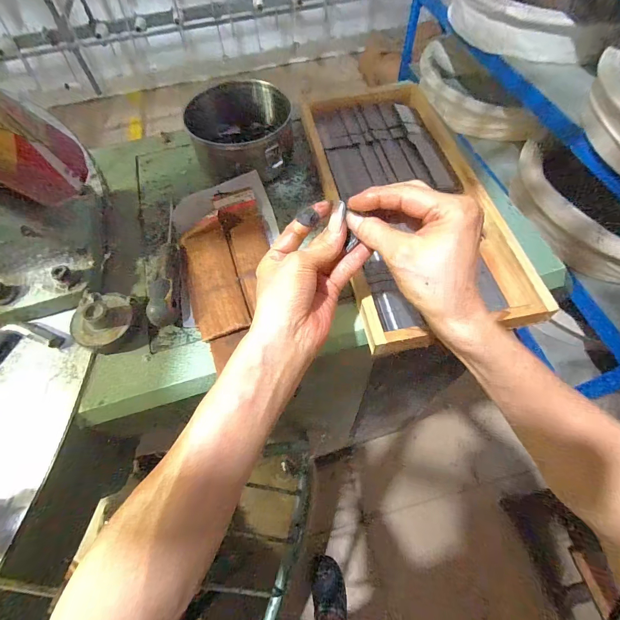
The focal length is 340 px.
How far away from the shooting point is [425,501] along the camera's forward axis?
1434 millimetres

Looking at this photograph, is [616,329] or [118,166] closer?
[118,166]

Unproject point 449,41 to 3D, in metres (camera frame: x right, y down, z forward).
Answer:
(0.698, -1.337, 1.690)

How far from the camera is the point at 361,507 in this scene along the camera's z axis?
1421 mm

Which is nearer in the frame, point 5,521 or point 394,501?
point 5,521

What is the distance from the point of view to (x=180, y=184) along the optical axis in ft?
1.644

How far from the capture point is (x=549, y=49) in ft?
4.428

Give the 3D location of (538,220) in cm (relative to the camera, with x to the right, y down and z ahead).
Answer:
(89.8, -35.1, 133.1)

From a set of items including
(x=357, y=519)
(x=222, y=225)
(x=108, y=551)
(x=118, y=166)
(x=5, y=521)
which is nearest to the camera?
(x=108, y=551)

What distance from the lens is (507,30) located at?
142.2cm

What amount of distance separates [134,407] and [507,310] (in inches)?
15.81

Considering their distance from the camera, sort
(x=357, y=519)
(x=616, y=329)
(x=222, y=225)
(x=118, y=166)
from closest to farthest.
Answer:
(x=222, y=225), (x=118, y=166), (x=616, y=329), (x=357, y=519)

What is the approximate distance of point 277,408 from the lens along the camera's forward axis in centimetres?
26.8

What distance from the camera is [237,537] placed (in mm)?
1292

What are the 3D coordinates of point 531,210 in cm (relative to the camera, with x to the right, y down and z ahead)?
(88.1, -39.5, 134.7)

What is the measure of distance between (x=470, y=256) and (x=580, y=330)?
1.565 meters

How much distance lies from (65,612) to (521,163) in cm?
169.3

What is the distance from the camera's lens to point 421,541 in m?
1.373

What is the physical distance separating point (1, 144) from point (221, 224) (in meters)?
0.206

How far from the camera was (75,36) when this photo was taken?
1821 mm

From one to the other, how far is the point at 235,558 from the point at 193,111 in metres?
1.461

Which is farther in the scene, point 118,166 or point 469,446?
point 469,446

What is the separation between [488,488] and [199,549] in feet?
4.920
